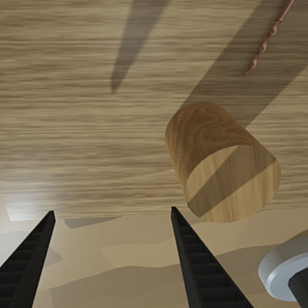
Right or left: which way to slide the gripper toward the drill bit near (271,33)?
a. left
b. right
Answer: b. right
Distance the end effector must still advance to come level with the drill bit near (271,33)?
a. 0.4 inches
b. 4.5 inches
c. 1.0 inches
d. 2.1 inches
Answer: d. 2.1 inches
